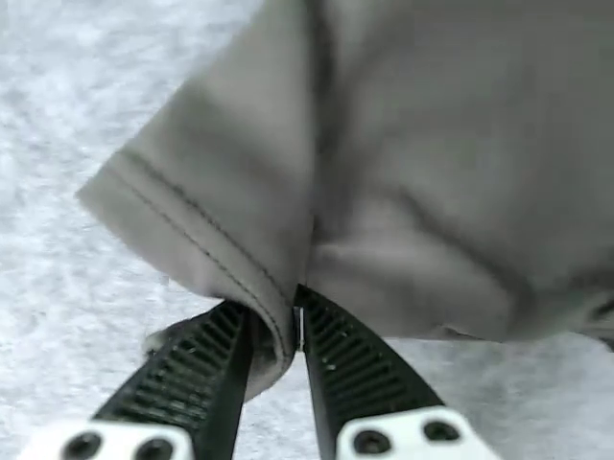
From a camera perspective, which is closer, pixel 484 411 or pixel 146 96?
pixel 146 96

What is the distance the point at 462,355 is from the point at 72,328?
18.1 cm

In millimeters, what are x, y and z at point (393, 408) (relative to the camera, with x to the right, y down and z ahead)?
(19, 35, 83)

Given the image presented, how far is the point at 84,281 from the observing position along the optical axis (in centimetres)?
19.0

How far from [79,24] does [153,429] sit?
0.444 ft

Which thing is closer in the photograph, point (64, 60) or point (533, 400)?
point (64, 60)

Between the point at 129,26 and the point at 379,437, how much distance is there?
0.476 ft

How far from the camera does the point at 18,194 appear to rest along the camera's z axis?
172 millimetres

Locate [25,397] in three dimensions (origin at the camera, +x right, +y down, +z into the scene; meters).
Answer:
(-0.136, 0.086, 0.219)

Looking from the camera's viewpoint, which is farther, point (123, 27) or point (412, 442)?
point (123, 27)

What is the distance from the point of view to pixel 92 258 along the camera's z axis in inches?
7.27

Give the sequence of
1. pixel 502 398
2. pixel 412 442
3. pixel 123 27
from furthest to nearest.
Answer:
1. pixel 502 398
2. pixel 123 27
3. pixel 412 442

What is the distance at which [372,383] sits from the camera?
90 millimetres

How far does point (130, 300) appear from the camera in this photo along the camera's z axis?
194 mm

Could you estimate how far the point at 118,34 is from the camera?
14.9 centimetres

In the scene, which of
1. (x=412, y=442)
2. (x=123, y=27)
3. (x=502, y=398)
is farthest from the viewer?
(x=502, y=398)

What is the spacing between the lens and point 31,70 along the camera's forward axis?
153 millimetres

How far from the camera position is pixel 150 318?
19.8 cm

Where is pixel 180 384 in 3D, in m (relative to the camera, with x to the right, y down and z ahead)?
(-0.024, 0.032, 0.090)

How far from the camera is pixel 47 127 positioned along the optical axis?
16.1 centimetres

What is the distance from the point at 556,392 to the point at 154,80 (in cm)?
23.1

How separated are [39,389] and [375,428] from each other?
0.206 meters

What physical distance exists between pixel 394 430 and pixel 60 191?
15.4 centimetres
